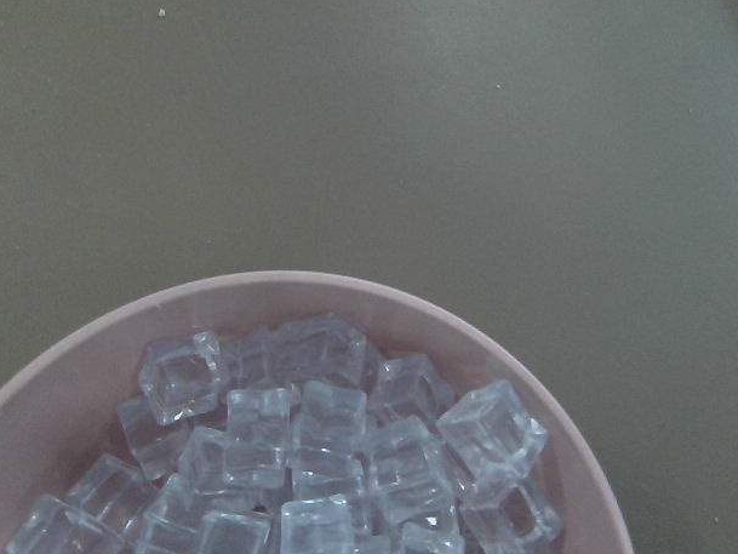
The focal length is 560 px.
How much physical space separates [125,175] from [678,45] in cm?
31.7

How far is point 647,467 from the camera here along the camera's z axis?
0.27 meters

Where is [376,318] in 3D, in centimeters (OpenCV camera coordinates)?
(0.2, 1.4, 19.0)

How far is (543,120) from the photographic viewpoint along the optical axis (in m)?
0.31

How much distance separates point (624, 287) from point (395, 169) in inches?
5.24

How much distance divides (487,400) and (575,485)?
38 millimetres

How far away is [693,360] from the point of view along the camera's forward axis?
287 mm

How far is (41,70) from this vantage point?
0.893 feet

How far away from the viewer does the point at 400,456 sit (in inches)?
7.36

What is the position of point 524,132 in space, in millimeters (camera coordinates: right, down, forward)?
(83, -77, 303)

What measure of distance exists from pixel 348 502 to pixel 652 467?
169mm

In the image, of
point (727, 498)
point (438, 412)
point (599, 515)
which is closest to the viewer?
point (599, 515)

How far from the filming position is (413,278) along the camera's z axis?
27.6 centimetres

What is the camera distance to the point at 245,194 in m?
0.27

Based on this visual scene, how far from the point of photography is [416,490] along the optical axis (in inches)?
7.30

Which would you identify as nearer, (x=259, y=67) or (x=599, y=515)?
(x=599, y=515)

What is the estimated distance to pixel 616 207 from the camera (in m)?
0.30

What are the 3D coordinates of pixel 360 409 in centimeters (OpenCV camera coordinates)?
(-0.3, 4.5, 19.0)

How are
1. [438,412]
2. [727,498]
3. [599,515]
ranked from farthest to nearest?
[727,498]
[438,412]
[599,515]

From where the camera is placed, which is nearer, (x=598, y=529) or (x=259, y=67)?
(x=598, y=529)

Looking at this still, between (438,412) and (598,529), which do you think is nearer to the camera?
(598,529)

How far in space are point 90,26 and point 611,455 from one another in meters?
0.33

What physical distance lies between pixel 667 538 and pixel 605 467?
0.04 metres
